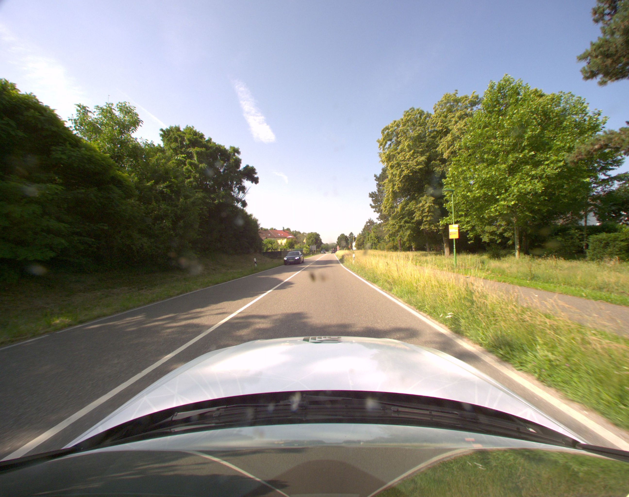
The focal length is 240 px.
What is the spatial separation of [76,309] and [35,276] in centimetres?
349

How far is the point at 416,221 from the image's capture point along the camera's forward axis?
1186 inches

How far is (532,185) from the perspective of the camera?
44.0 ft

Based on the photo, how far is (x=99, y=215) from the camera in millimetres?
12776

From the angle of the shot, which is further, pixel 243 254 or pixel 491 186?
pixel 243 254

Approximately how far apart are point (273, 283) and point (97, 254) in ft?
27.3

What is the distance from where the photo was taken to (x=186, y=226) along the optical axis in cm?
1507

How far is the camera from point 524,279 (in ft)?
31.9

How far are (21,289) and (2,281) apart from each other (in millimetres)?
540

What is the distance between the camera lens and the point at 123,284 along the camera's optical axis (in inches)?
435

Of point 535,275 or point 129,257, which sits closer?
point 535,275

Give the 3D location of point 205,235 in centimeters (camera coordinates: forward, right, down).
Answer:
(2198, -1056, -112)

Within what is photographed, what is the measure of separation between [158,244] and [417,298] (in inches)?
534

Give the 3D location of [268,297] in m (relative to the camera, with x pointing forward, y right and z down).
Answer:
(7.53, -1.59, 1.59)

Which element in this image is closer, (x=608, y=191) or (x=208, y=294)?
(x=208, y=294)

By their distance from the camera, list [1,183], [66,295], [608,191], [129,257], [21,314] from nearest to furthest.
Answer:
[21,314] → [1,183] → [66,295] → [129,257] → [608,191]

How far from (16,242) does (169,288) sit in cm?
501

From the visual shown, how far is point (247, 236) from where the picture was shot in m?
27.8

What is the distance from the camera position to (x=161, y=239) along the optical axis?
43.7 ft

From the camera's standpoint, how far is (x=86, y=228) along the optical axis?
9.58m

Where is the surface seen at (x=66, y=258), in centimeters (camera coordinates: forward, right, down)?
(924, -990, 46)

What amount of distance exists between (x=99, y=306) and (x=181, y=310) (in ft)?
12.8

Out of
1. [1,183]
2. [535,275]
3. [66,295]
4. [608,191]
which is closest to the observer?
[1,183]
